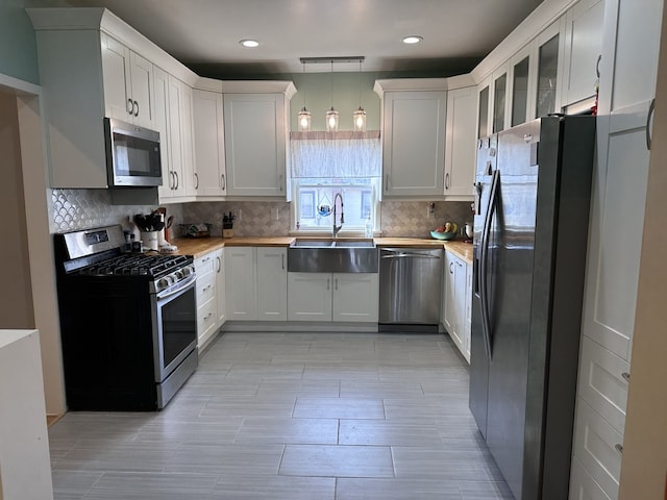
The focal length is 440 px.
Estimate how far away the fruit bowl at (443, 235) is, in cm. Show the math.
Endpoints: (430, 233), (456, 235)
Real size ≈ 26.4 cm
Size in pixels = √((456 − 430)² + (235 − 233)²) = 26 px
Distance = focal length × real size / size in pixels = 440 × 26.4 / 26 = 446.8 cm
